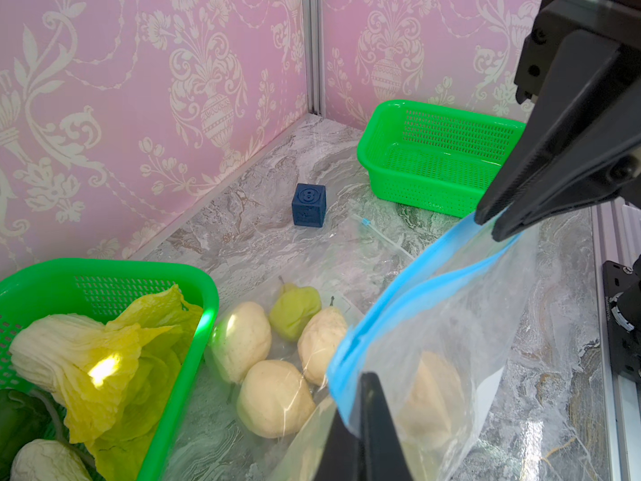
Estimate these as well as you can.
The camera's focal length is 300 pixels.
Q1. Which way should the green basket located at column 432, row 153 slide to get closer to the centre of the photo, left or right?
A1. Left.

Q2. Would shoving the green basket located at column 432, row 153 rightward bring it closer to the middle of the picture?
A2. No.

